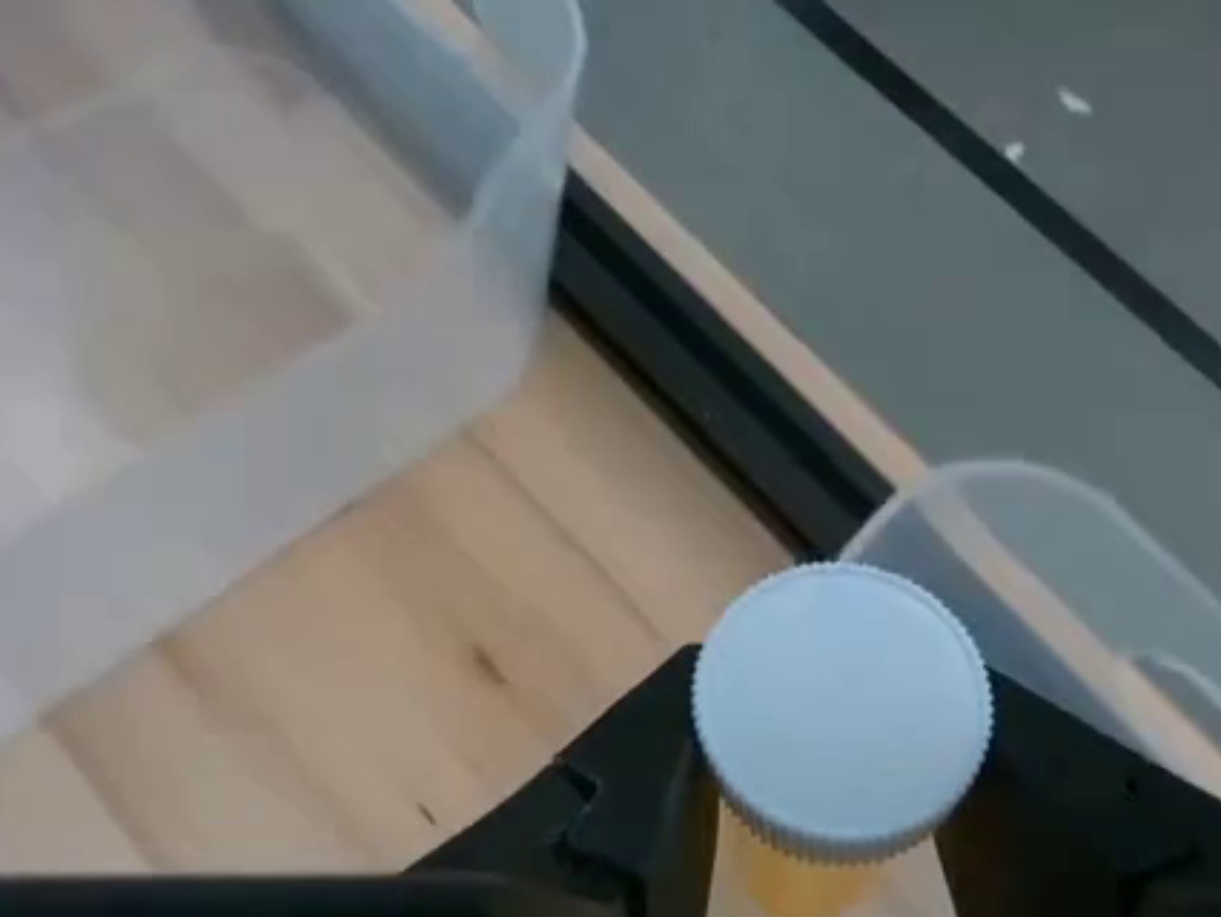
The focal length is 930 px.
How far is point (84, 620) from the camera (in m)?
0.154
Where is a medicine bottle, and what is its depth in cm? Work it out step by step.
Location: (841, 714)
Endpoints: (733, 601), (948, 816)
Size in the image = sqrt((948 - 733)^2 + (816 - 601)^2) = 304 px
Physical size: about 2.5 cm
Depth = focal length * physical size / size in the image = 930 * 2.5 / 304 = 7.6 cm
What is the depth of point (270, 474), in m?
0.161
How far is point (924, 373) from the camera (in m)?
1.237
